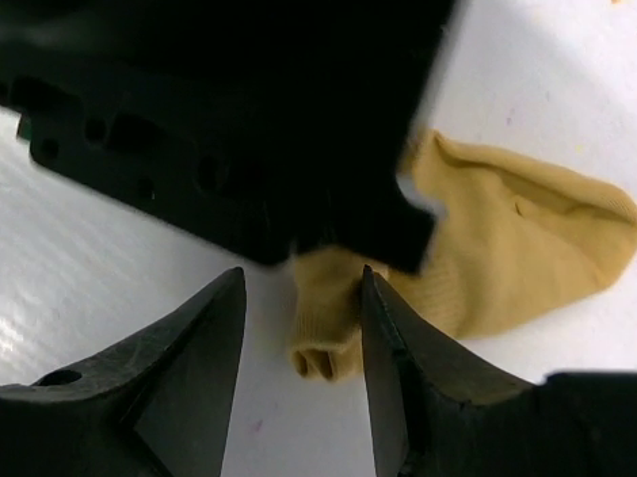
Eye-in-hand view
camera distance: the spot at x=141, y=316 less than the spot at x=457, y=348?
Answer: no
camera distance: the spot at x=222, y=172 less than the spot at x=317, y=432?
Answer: yes
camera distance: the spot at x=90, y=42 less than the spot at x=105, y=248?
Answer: yes
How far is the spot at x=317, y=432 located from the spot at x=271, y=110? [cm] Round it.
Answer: about 13 centimetres
